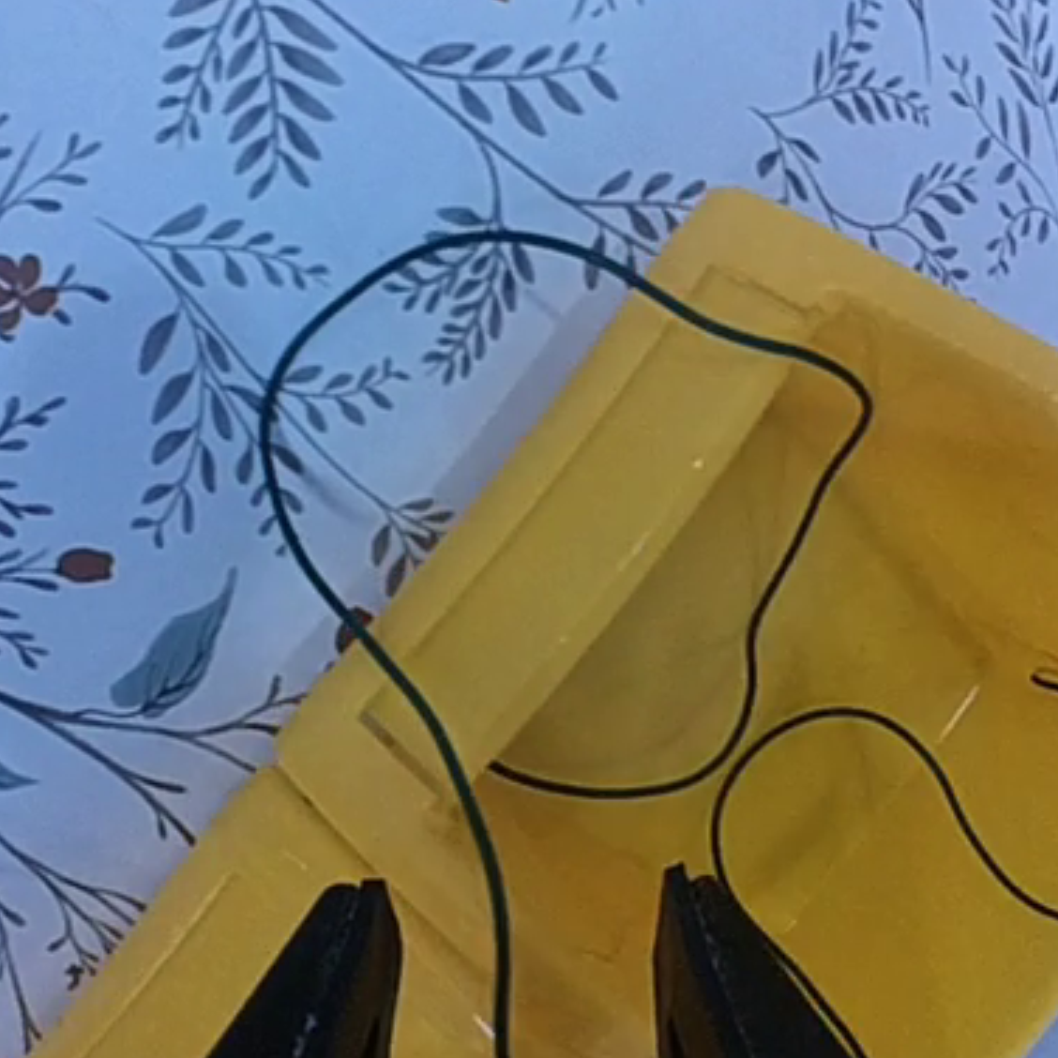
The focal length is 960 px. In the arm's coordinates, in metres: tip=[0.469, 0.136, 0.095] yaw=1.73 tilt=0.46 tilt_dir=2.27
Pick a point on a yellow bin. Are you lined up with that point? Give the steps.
Yellow bin: at (983, 555)
Where the gripper would land: (392, 726)
Offset right in the image ~ 0.129 m
Offset up in the image ~ 0.004 m
Image right, in the arm's axes = (cos(yaw), sin(yaw)) = (cos(1.73), sin(1.73)) = (-0.159, 0.987)
Image up, in the arm's axes = (-sin(yaw), cos(yaw)) = (-0.987, -0.159)
Move = offset right * image right + offset up * image up = 0.129 * (-0.159, 0.987) + 0.004 * (-0.987, -0.159) = (-0.024, 0.127) m
Goal = tip + move = (0.469, 0.136) + (-0.024, 0.127) = (0.445, 0.263) m
Length of the move = sqrt((-0.024)**2 + 0.127**2) = 0.129 m
Lined up (within 0.02 m)? 0.129 >= 0.02, so no
